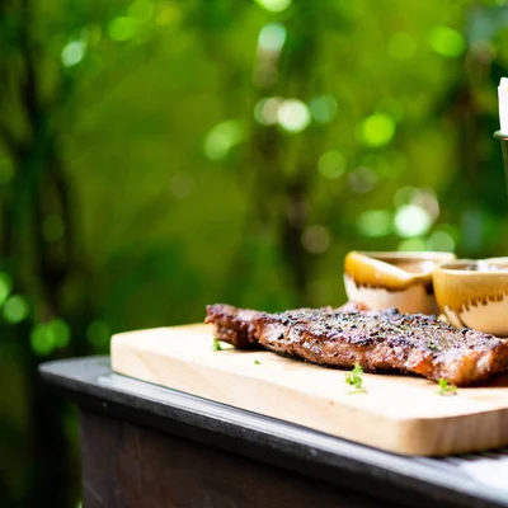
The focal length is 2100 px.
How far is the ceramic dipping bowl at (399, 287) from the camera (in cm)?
119.3
